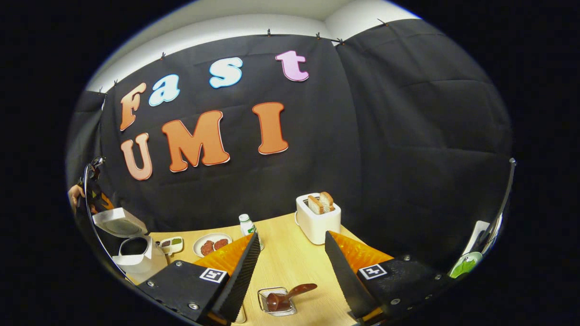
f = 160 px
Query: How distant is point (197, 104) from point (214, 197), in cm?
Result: ~58.7 cm
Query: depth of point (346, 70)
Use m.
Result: ~0.846 m
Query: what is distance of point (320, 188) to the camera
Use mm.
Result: ~926 mm
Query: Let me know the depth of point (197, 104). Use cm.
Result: ~65.3 cm
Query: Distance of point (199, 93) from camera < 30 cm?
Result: no
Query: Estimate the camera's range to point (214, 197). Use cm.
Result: ~76.3 cm
